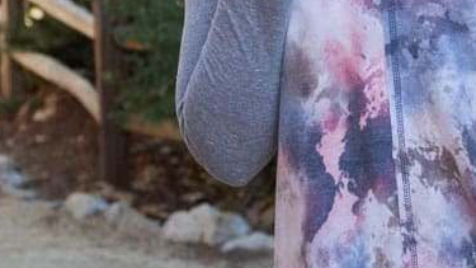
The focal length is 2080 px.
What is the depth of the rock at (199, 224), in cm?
870.3
